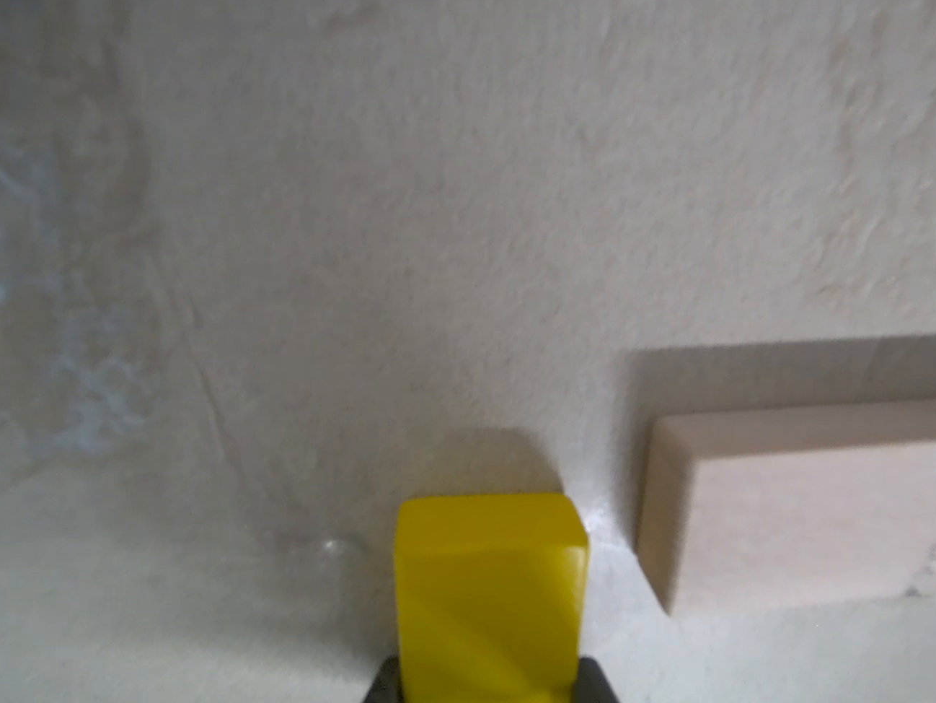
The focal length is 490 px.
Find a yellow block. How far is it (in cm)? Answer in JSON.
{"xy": [491, 556], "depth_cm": 7.1}
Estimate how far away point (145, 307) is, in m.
0.068
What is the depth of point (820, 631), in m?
0.106
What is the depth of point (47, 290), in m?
0.066
